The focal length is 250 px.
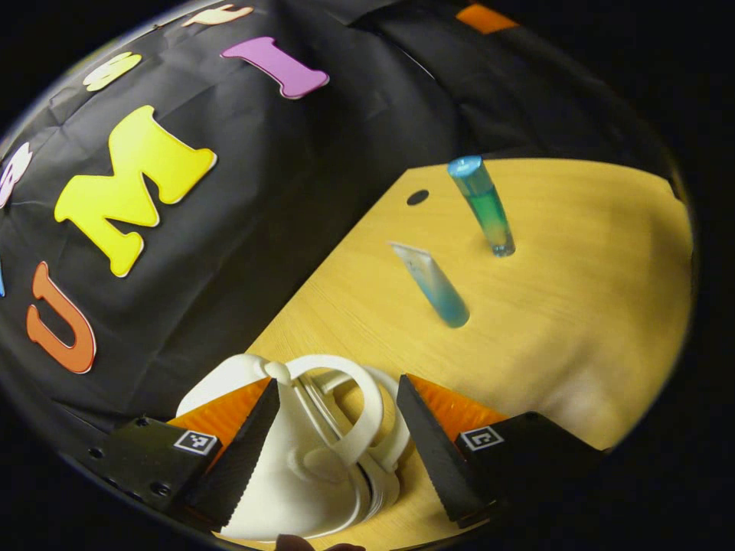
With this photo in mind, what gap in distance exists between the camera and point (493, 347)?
221mm

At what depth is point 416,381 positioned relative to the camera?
0.13 m

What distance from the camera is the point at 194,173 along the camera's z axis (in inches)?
11.91

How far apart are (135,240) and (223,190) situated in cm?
19.6

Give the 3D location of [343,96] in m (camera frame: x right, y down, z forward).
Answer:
(-0.042, -0.505, 0.441)

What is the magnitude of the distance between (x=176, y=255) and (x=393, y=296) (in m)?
0.38

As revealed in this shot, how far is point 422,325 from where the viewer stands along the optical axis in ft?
0.97

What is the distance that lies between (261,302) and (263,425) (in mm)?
419

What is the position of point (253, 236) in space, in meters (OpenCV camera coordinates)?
(-0.215, -0.085, 0.418)

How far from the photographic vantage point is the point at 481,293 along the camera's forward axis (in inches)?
10.87

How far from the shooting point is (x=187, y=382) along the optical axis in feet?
1.35

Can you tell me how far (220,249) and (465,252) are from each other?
41.5cm

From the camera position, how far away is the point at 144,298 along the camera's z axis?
1.008ft

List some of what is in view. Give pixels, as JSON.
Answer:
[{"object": "desk", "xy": [579, 306]}]

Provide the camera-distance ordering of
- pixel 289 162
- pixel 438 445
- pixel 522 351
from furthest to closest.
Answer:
pixel 289 162 > pixel 522 351 > pixel 438 445

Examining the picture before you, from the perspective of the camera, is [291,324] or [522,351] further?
[291,324]

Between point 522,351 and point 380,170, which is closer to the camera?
point 522,351

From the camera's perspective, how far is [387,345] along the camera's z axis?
30.5cm
